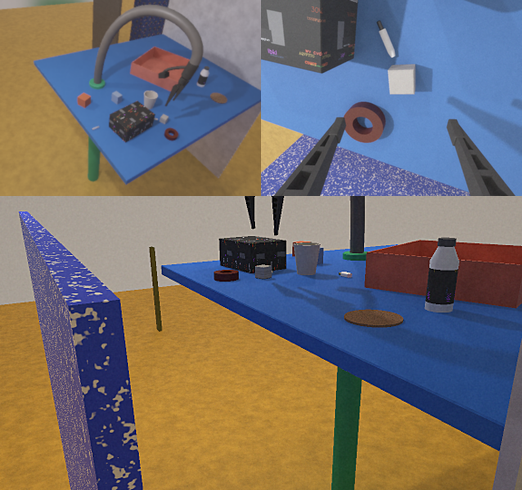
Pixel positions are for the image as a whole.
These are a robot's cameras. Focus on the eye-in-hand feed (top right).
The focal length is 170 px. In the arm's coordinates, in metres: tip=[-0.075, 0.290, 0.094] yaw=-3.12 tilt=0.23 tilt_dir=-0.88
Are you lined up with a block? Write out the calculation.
Block: pixel (402, 79)
Spot straight below the gripper: (406, 84)
Gap right in the picture ≈ -0.006 m
Gap up in the picture ≈ 0.005 m
Picture right, in the arm's axes = (cos(yaw), sin(yaw)) = (cos(-3.12), sin(-3.12)) = (-1.000, -0.022)
Picture up, in the arm's axes = (-sin(yaw), cos(yaw)) = (0.022, -1.000)
Move = gap right × picture right + gap up × picture up = -0.006 × (-1.000, -0.022) + 0.005 × (0.022, -1.000) = (0.006, -0.005) m
New position = tip + move = (-0.075, 0.290) + (0.006, -0.005) = (-0.069, 0.285) m
Length of the move = √(0.006² + (-0.005)²) = 0.008 m
Lined up (within 0.02 m)? 0.008 < 0.02, so yes
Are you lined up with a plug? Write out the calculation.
Plug: pixel (386, 39)
Spot straight below the gripper: (406, 84)
Gap right in the picture ≈ -0.029 m
Gap up in the picture ≈ 0.049 m
Picture right, in the arm's axes = (cos(yaw), sin(yaw)) = (cos(-3.12), sin(-3.12)) = (-1.000, -0.022)
Picture up, in the arm's axes = (-sin(yaw), cos(yaw)) = (0.022, -1.000)
Move = gap right × picture right + gap up × picture up = -0.029 × (-1.000, -0.022) + 0.049 × (0.022, -1.000) = (0.030, -0.048) m
New position = tip + move = (-0.075, 0.290) + (0.030, -0.048) = (-0.045, 0.242) m
Length of the move = √(0.030² + (-0.048)²) = 0.057 m
Lined up (within 0.02 m)? 0.057 ≥ 0.02, so no
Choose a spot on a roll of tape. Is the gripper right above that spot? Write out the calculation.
Roll of tape: pixel (360, 130)
Spot straight below the gripper: (406, 84)
Gap right in the picture ≈ -0.073 m
Gap up in the picture ≈ -0.089 m
Picture right, in the arm's axes = (cos(yaw), sin(yaw)) = (cos(-3.12), sin(-3.12)) = (-1.000, -0.022)
Picture up, in the arm's axes = (-sin(yaw), cos(yaw)) = (0.022, -1.000)
Move = gap right × picture right + gap up × picture up = -0.073 × (-1.000, -0.022) + (-0.089) × (0.022, -1.000) = (0.071, 0.091) m
New position = tip + move = (-0.075, 0.290) + (0.071, 0.091) = (-0.004, 0.381) m
Length of the move = √(0.071² + 0.091²) = 0.115 m
Lined up (within 0.02 m)? 0.115 ≥ 0.02, so no
